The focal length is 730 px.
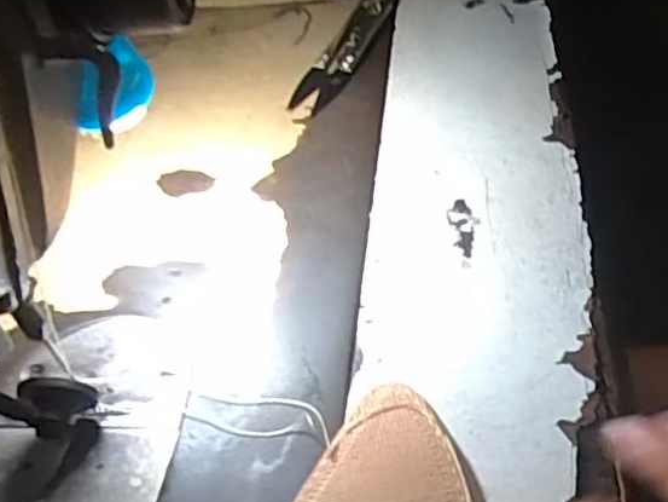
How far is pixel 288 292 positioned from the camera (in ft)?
0.878

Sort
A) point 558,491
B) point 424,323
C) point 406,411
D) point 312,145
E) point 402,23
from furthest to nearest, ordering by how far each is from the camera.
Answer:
point 402,23
point 312,145
point 424,323
point 406,411
point 558,491

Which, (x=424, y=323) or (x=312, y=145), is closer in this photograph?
(x=424, y=323)

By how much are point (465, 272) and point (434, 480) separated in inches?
3.24

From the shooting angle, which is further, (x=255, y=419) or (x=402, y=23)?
(x=402, y=23)

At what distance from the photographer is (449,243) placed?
270mm

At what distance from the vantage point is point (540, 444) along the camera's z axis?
8.25 inches

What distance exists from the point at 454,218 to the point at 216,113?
0.452 ft

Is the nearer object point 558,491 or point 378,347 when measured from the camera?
point 558,491

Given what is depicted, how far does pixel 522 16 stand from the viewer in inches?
14.51

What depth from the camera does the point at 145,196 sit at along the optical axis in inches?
12.53

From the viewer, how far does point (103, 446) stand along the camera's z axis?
0.761 feet

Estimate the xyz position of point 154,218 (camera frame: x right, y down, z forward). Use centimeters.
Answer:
(-7.2, -1.4, 30.7)

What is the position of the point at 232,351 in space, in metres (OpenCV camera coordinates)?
(-0.033, 0.034, 0.251)

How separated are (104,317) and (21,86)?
0.119m

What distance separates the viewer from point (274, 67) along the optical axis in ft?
1.220

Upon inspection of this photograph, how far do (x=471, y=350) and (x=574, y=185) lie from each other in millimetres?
90

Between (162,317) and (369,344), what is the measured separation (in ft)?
0.251

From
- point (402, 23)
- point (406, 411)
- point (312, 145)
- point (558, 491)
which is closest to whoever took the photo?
point (558, 491)

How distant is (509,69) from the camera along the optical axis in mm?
340

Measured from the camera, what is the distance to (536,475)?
0.666 ft

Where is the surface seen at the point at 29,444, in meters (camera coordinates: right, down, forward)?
(-0.092, 0.059, 0.234)

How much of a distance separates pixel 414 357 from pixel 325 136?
127 mm
